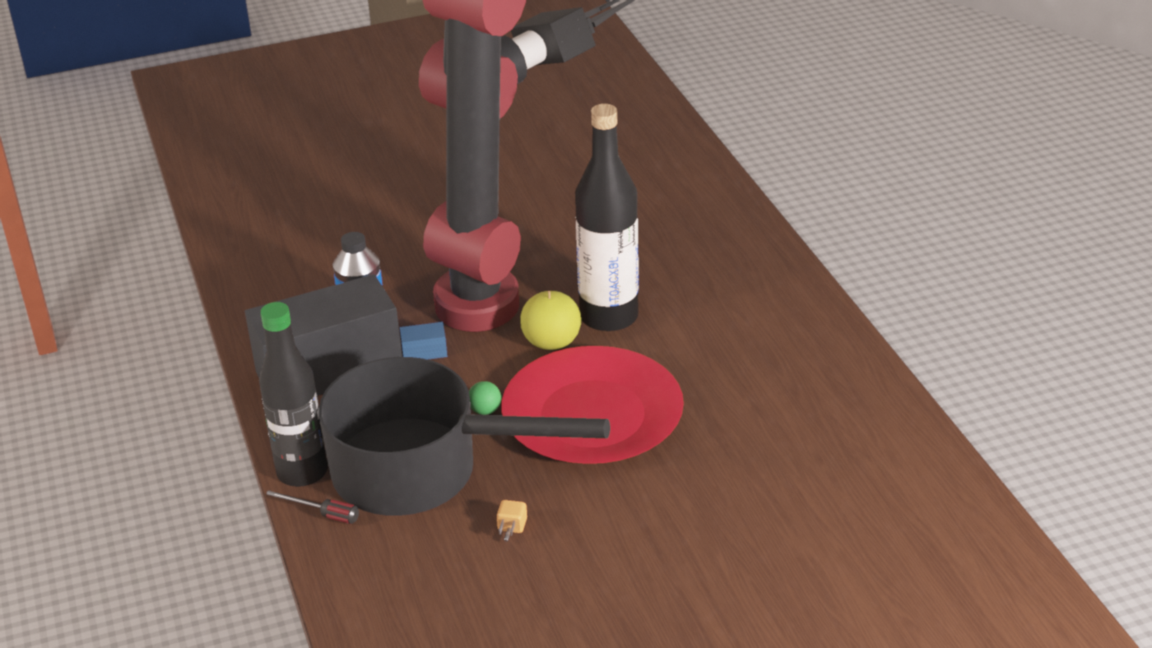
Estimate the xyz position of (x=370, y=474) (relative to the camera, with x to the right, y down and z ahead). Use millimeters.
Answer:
(-226, 166, 1899)

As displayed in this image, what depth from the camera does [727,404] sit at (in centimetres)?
207.0

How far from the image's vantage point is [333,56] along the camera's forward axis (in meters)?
2.787

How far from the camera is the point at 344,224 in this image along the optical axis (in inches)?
94.54

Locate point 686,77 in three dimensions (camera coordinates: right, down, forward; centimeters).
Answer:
(27.6, -61.5, 430.1)

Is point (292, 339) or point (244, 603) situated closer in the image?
point (292, 339)

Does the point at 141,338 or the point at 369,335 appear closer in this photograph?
the point at 369,335

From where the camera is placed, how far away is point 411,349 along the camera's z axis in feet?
7.028

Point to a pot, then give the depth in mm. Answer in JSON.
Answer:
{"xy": [412, 419], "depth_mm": 2058}

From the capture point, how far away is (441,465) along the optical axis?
6.276ft

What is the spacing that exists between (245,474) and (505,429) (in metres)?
1.402

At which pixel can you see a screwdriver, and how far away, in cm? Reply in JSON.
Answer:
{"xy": [327, 508], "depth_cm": 191.9}

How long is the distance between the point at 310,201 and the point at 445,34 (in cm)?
48.8

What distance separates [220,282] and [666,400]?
0.646 m

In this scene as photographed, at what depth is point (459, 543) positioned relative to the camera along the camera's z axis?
1.897 metres

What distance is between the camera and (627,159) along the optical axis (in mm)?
2511

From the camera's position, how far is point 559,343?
2134 millimetres

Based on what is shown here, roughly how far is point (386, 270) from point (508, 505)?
521 millimetres

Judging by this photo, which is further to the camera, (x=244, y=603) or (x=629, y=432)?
(x=244, y=603)
